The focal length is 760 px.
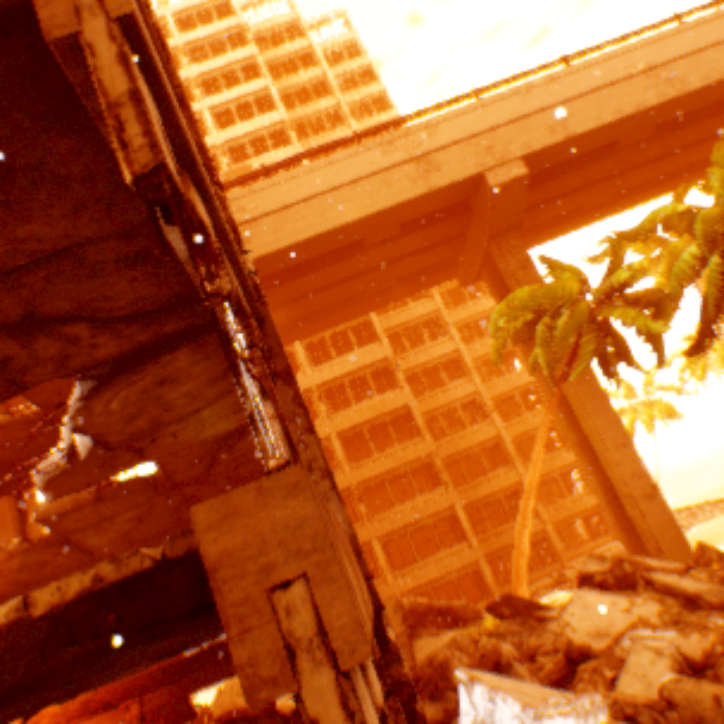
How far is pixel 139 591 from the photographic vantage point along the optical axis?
10.4ft

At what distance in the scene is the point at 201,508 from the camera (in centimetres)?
287

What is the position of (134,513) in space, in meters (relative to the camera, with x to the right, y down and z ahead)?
(-4.81, 3.04, 16.29)

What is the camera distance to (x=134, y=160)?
3243 millimetres

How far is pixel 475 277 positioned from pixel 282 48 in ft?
102

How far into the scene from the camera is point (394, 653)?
7.31 meters

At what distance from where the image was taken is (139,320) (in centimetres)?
752

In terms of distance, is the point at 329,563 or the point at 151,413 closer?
the point at 329,563

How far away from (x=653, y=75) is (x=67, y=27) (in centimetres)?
3174

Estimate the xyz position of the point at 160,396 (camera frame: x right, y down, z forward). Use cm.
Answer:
(-253, 37, 951)

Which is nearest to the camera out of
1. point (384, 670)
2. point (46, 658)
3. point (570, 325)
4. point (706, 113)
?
point (46, 658)

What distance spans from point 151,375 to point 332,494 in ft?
8.86

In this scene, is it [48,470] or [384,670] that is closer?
[384,670]

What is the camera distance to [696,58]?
100 feet

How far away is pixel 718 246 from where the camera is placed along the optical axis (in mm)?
25114

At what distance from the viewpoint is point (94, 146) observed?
476 cm

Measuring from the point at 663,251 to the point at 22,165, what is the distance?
114 feet

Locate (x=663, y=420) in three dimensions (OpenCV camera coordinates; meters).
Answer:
(23.38, 4.01, 62.41)

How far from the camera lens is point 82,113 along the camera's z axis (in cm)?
443

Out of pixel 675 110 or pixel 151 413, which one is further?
pixel 675 110

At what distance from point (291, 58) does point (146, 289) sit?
55.6 metres

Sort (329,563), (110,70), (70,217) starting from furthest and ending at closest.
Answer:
(70,217), (110,70), (329,563)

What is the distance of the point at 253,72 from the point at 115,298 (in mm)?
51381
